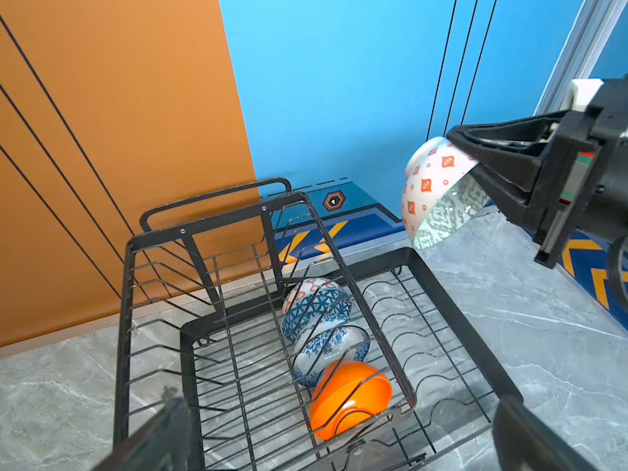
Should the robot shift its gripper right or left to close the space between the gripper and the blue geometric bowl located at [322, 310]?
Answer:
left
In the camera image, which side of the gripper is the plain orange bowl located at [359, 406] on: left or right?
Answer:
right
Is 30 centimeters of forward travel too little to carry the fingertips to the point where they line up with the plain orange bowl located at [359, 406]? (yes/no)
Answer:
no
